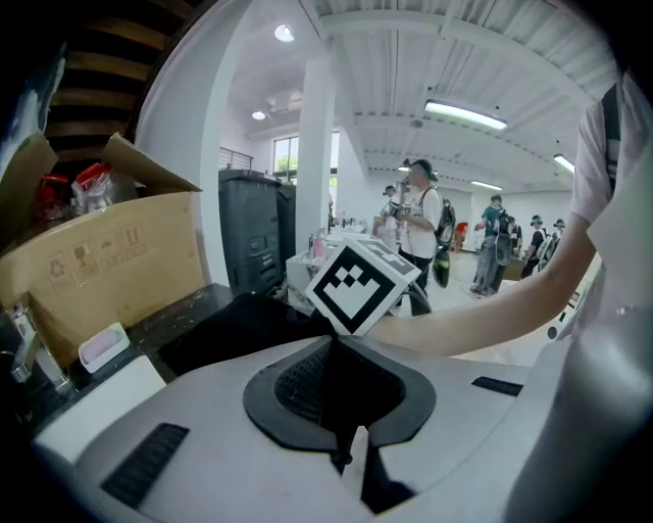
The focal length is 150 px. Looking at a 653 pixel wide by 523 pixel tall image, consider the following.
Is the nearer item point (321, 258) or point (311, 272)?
point (311, 272)

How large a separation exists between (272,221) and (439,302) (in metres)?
2.31

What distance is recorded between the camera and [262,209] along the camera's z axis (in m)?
1.02

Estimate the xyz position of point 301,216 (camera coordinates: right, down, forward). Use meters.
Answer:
(-0.256, -0.387, 1.302)

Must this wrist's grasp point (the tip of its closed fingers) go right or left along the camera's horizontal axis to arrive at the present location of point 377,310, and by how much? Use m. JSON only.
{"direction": "right", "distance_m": 0.025}

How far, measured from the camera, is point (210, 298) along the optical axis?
355mm

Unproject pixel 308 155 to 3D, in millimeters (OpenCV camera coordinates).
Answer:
(-185, -868, 1132)

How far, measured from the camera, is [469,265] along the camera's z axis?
349.8 centimetres

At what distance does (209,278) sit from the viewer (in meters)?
0.62

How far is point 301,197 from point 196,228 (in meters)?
0.87

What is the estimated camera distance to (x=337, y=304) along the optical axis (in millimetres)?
121

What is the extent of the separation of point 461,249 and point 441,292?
4.29m

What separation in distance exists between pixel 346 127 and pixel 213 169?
8.812 ft

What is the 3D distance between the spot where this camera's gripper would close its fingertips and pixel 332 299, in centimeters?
2.6

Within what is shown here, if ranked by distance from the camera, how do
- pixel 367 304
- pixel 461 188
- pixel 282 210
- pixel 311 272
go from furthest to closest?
pixel 461 188
pixel 282 210
pixel 311 272
pixel 367 304

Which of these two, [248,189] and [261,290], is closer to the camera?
[248,189]

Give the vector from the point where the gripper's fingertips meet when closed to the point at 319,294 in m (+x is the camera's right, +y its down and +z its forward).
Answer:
(-0.018, -0.024, 0.021)

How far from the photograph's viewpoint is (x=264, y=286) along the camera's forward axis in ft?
3.66

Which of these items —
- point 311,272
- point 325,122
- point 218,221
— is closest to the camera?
point 218,221

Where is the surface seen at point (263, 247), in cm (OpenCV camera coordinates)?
(-49.0, -9.4, 107.4)

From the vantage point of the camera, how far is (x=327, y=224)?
140.5 centimetres

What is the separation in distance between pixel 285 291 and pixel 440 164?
5.28 m

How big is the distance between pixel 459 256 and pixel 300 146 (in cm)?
556.9

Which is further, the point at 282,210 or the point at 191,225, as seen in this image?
the point at 282,210

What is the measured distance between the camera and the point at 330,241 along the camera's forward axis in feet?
5.05

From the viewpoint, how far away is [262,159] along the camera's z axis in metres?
4.93

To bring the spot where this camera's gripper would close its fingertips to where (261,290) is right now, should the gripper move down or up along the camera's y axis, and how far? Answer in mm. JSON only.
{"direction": "down", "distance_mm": 171}
